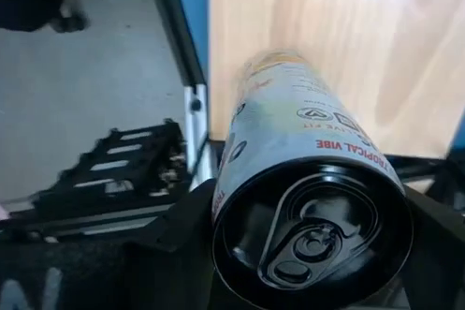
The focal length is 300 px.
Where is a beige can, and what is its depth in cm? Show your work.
Pixel: (302, 179)
Edges: (216, 183), (399, 183)
Apparent span = 399 − 216 = 183 px
True span ≈ 5.0 cm
Depth = focal length × true span ÷ apparent span = 300 × 5.0 ÷ 183 = 8.2 cm
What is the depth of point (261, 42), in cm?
20.0
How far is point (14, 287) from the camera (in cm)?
3.5
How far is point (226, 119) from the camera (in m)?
0.225
